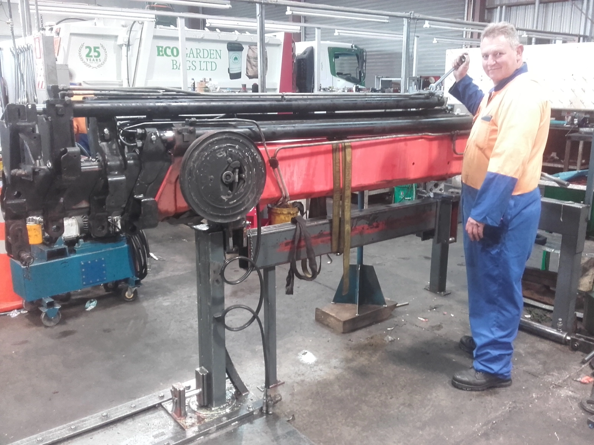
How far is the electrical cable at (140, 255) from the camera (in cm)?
401.5
